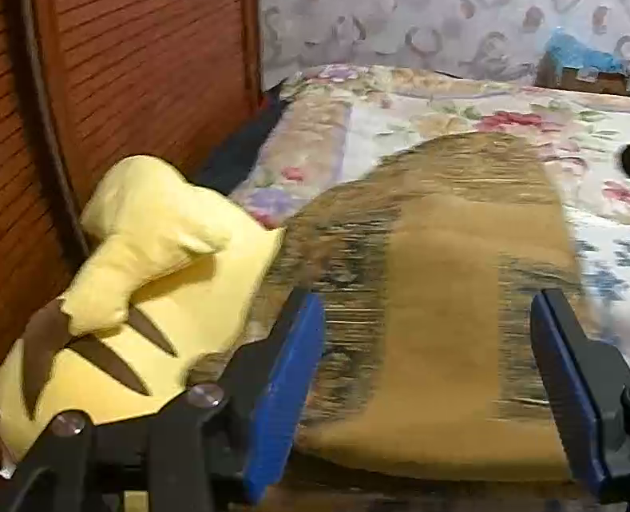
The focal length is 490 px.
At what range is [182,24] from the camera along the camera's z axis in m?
0.82

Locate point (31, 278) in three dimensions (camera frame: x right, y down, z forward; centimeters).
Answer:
(-39.1, 4.6, 59.3)

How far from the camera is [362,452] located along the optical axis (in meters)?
0.17

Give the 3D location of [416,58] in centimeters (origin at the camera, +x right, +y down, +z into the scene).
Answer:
(42.0, -84.6, 196.2)

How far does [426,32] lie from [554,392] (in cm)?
207.5

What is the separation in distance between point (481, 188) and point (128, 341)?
32.1 cm

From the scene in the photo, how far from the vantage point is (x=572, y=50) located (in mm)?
1699

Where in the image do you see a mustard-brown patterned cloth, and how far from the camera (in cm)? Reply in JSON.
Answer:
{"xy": [435, 282], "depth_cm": 23.1}

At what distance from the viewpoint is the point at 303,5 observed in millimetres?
1932

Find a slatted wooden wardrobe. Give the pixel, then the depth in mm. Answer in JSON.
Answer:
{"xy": [36, 2], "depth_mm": 461}

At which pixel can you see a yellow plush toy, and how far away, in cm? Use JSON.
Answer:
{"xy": [132, 306], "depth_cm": 44.1}

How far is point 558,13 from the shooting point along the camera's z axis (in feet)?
5.54

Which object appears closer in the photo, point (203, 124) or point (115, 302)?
point (115, 302)

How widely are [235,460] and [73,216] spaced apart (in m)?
0.66

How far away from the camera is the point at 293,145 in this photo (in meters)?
0.95

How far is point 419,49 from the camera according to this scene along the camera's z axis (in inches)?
76.13

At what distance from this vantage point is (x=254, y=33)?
3.767 ft

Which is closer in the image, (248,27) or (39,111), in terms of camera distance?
(39,111)

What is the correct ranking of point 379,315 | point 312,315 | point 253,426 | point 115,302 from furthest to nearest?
point 115,302, point 379,315, point 312,315, point 253,426

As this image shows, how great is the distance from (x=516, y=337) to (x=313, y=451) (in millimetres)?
94
